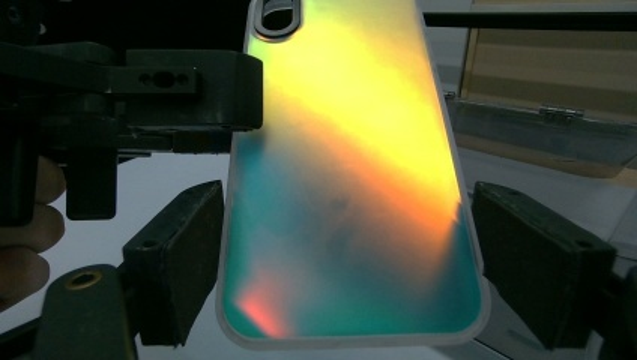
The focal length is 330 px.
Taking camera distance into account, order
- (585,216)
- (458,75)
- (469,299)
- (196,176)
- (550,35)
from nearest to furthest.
(469,299) < (585,216) < (196,176) < (550,35) < (458,75)

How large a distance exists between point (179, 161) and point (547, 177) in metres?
0.436

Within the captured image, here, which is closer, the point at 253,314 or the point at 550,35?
the point at 253,314

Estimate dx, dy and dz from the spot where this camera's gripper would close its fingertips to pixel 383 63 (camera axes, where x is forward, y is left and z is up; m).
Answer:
(0.001, -0.014, 0.047)

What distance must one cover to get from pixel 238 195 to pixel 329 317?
44mm

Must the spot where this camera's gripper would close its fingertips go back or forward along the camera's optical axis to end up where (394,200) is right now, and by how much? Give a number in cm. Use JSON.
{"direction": "back", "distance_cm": 2.4}

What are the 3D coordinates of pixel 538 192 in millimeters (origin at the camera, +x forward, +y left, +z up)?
(310, -211, -13)

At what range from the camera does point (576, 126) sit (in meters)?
0.260

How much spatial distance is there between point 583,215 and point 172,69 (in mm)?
353

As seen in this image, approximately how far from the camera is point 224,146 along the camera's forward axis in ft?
0.468

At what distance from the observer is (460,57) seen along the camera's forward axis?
1.293m

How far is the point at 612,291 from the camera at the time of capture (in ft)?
0.209

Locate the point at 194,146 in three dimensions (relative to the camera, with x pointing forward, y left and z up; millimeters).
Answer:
(143, 54, 15)

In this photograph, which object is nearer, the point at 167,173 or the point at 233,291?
the point at 233,291

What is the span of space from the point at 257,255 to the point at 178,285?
0.079 ft

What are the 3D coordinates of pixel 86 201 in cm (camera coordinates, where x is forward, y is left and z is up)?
(13.6, 9.7, -0.9)

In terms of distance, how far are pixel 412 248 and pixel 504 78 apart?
1.439 m

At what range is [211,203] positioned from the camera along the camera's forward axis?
3.27 inches

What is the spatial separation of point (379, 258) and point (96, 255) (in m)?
0.304

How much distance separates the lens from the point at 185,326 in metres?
0.071

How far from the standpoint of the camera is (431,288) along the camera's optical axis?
0.081 metres

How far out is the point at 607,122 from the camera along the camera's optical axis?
0.248m

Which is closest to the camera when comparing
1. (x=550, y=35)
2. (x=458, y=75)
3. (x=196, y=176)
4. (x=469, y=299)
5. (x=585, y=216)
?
(x=469, y=299)

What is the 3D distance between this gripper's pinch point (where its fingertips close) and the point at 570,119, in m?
0.250

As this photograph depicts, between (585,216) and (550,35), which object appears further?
(550,35)

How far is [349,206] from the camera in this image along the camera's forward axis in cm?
8.9

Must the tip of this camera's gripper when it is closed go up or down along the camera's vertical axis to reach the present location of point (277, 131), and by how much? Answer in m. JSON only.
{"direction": "up", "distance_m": 0.022}
